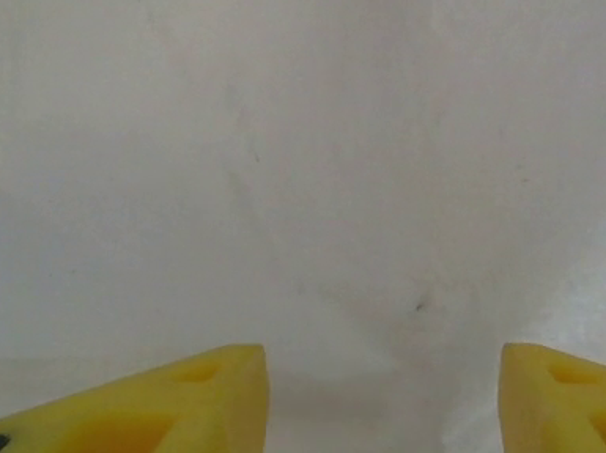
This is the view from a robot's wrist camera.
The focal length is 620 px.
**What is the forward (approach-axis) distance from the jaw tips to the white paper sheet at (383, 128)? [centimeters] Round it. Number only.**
6

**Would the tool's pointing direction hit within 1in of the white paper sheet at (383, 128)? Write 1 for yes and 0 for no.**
1

